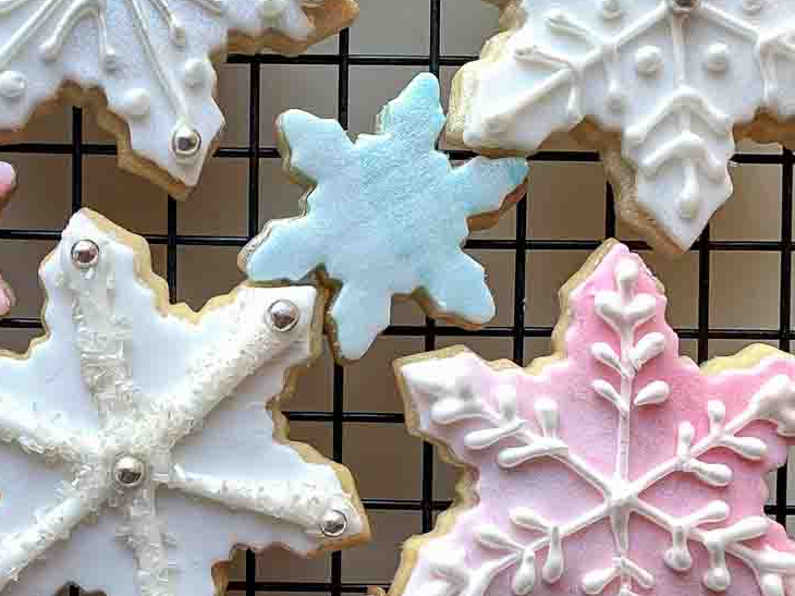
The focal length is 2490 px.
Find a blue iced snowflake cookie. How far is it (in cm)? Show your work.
Position in the image: (382, 219)
Edges: (257, 282), (525, 163)
Span in pixels = √((525 − 257)² + (282 − 163)²) = 293 px
Real span ≈ 4.5 cm
Distance from the camera = focal length × real span ÷ span in pixels = 2490 × 4.5 ÷ 293 = 38.2 cm
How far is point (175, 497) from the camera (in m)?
0.384
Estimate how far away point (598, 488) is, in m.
0.383
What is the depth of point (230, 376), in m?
0.381
